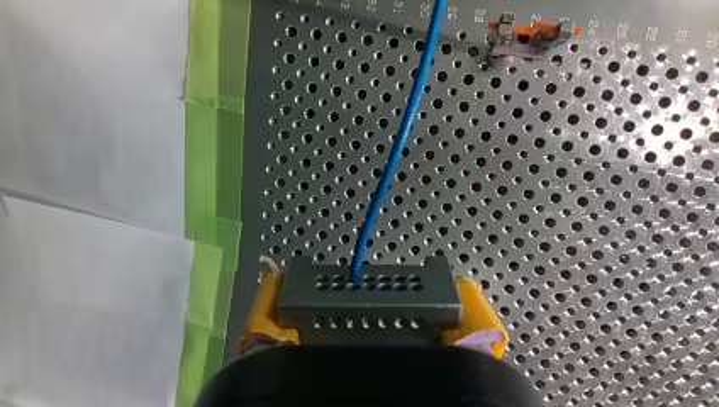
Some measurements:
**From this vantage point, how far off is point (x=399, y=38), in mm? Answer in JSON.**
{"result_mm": 387}

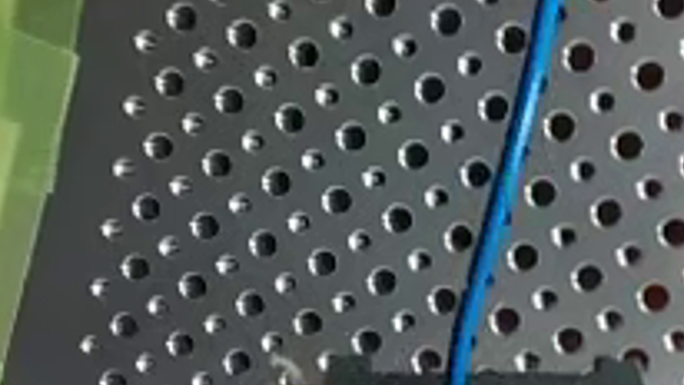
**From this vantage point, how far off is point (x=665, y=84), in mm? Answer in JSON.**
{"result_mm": 276}

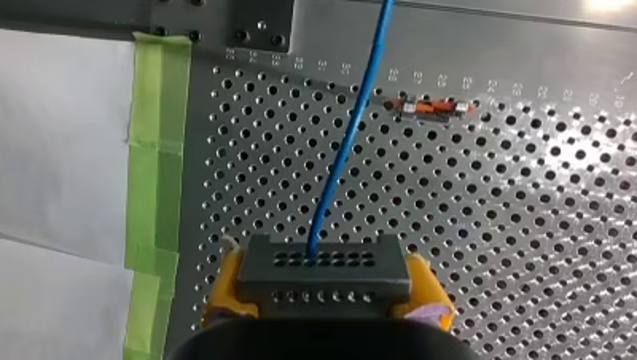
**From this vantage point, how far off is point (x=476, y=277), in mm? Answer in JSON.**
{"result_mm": 423}

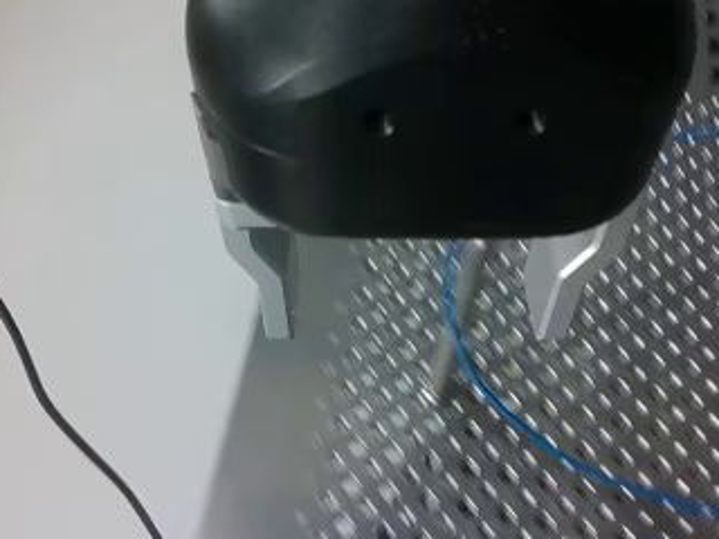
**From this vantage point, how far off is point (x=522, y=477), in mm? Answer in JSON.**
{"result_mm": 358}

